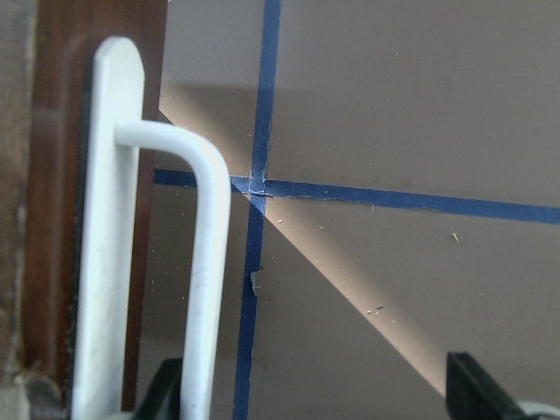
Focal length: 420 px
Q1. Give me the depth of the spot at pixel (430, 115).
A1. 0.248 meters

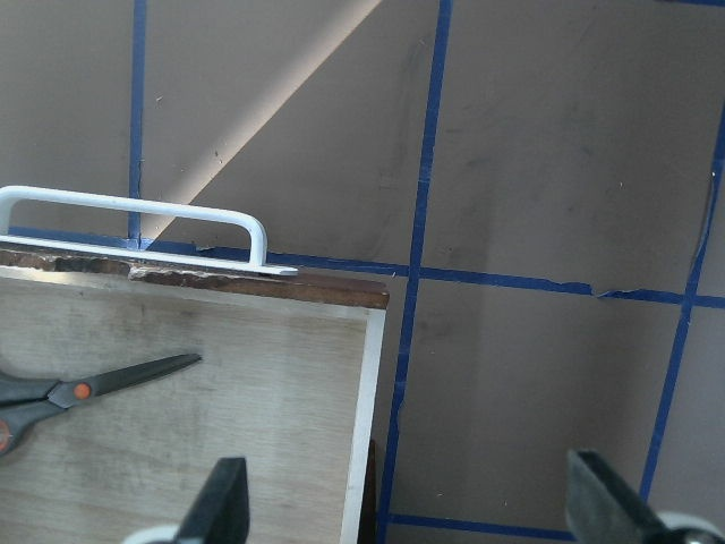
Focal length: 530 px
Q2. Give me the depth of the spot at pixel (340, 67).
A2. 0.421 meters

